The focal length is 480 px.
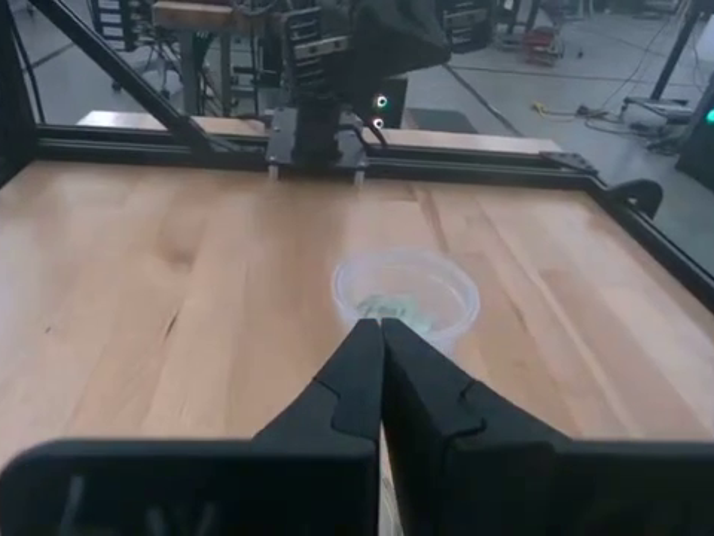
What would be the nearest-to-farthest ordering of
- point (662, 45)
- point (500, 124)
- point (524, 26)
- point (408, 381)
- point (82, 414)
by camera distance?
point (408, 381)
point (82, 414)
point (500, 124)
point (662, 45)
point (524, 26)

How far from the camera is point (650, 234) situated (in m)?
0.554

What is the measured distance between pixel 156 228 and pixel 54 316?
0.467 ft

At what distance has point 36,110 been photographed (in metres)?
0.562

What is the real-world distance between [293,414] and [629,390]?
0.376 m

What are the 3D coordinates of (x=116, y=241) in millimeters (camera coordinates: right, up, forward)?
(-228, 25, 447)

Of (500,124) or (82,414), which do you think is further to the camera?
(500,124)

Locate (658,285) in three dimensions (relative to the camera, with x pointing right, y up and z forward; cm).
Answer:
(29.9, -1.7, 49.2)

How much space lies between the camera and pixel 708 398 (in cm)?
37.0

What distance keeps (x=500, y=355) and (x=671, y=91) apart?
453.8cm

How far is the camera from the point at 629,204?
23.92 inches

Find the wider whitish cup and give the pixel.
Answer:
(402, 298)

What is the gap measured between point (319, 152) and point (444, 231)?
0.614ft

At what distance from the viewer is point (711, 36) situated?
3.561m

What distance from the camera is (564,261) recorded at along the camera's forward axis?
51.0 cm

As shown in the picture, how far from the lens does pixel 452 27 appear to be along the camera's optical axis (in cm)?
41.4

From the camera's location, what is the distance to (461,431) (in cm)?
6.2

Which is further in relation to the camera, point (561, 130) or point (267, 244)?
point (561, 130)
